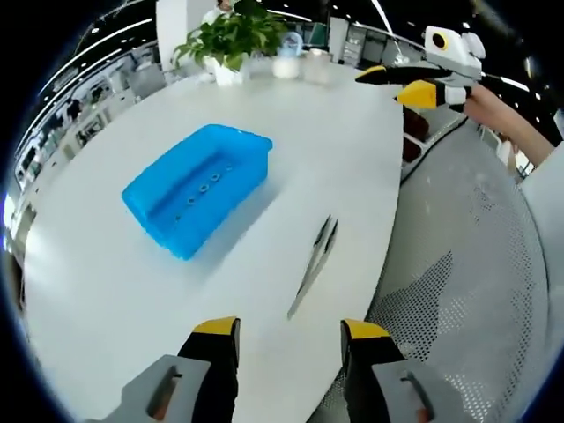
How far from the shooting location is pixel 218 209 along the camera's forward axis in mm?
184

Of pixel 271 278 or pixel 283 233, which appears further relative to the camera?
pixel 283 233

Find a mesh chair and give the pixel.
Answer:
[458, 292]

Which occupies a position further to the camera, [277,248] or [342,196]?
[342,196]

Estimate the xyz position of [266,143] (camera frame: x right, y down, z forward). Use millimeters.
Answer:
(-31, -103, 206)

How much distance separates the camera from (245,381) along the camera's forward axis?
0.398 ft

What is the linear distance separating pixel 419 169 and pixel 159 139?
52.2 centimetres

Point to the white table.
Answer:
(107, 292)

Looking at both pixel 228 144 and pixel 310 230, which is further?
pixel 228 144

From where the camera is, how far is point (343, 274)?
18.3cm

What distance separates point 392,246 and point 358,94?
0.590 metres

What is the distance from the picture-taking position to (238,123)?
0.327 m

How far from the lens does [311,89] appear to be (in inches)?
18.83

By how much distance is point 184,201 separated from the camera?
0.702 feet

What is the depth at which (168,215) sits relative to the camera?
0.660ft

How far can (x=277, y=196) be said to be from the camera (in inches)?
9.06

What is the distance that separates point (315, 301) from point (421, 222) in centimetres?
17.2

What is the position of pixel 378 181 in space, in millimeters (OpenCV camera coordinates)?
(135, -72, 262)

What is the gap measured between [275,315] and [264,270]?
0.046 meters

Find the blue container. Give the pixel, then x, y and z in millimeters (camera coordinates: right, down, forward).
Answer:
[198,187], at (-128, -56, 227)
